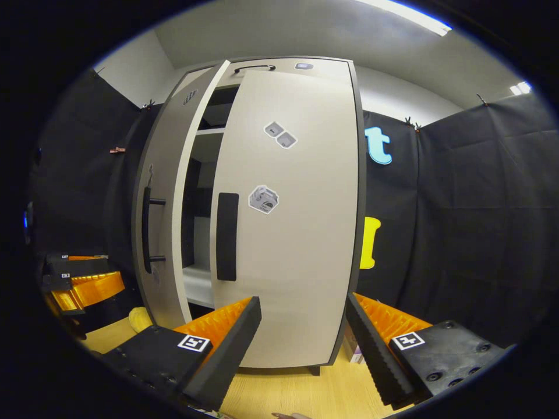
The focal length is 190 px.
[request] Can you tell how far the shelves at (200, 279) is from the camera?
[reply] 19.5 in
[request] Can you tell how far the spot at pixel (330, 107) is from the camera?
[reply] 11.7 in
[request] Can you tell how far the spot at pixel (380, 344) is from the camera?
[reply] 2.3 in
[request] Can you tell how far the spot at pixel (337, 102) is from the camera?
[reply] 11.7 in
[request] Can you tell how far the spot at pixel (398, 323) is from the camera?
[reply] 2.8 in
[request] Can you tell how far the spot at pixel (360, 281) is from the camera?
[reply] 34.9 in
